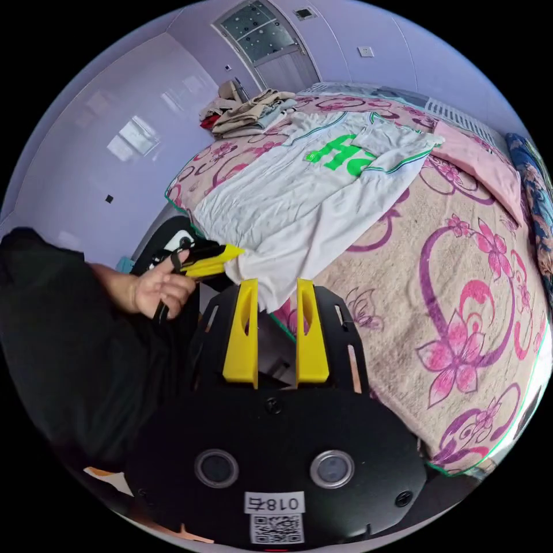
the spot at pixel 407,207 camera range: 0.22 m
the spot at pixel 335,189 camera range: 0.29 m
the spot at pixel 324,265 camera range: 0.24 m
